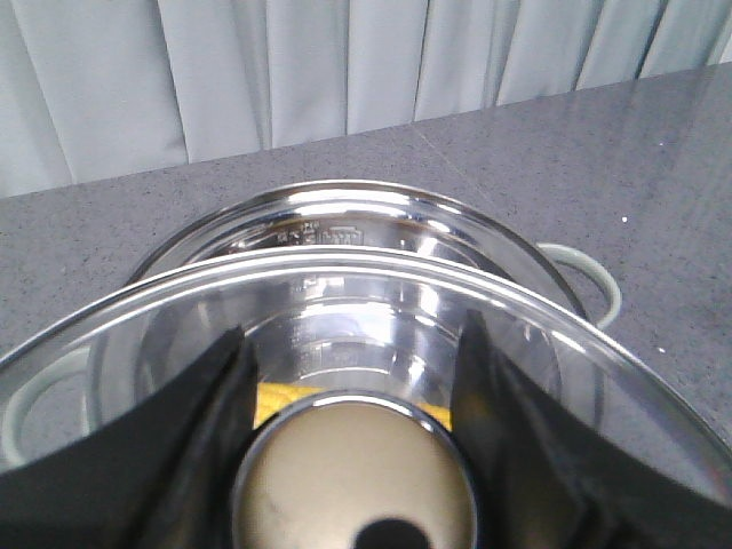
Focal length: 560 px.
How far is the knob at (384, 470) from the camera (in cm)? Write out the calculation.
Real size: about 4.0 cm
Opposite edges: (238, 470), (469, 470)
Size in the image = 469 - 238 = 231 px
Depth = focal length * real size / size in the image = 560 * 4.0 / 231 = 9.7 cm
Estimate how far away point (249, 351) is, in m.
0.12
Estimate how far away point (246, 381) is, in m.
0.12
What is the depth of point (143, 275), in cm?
28.9
